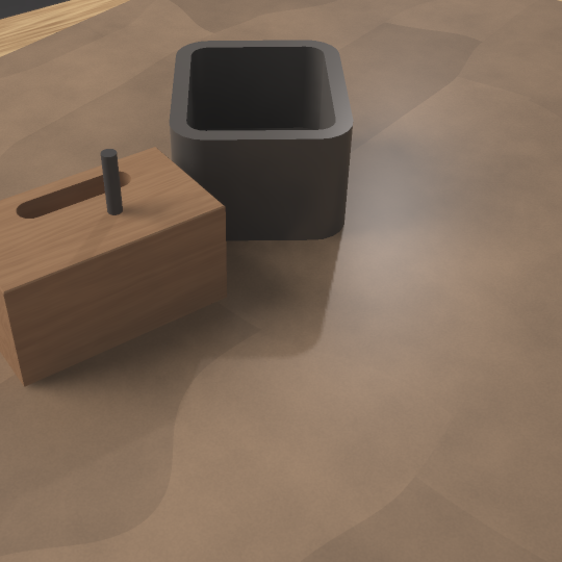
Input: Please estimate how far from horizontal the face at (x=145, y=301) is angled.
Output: ~90°
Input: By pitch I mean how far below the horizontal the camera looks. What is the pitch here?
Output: ~40°
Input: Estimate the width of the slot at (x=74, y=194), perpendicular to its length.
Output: ~0.011m
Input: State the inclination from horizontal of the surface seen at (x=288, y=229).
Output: ~90°
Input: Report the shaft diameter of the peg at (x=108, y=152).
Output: ~0.006m
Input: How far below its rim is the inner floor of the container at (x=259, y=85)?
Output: ~0.042m
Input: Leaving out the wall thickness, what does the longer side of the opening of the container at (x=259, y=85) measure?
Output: ~0.073m
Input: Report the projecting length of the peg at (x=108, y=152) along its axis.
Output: ~0.024m
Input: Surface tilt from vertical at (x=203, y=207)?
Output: ~89°
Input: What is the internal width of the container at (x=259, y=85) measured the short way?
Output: ~0.059m
